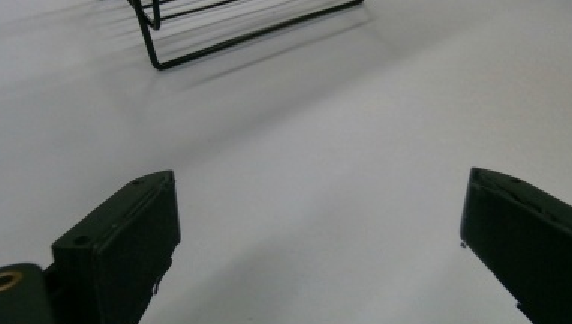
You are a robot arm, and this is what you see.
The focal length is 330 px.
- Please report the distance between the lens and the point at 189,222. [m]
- approx. 0.150 m
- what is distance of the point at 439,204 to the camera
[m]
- approx. 0.169 m
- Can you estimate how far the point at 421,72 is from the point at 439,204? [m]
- approx. 0.115 m
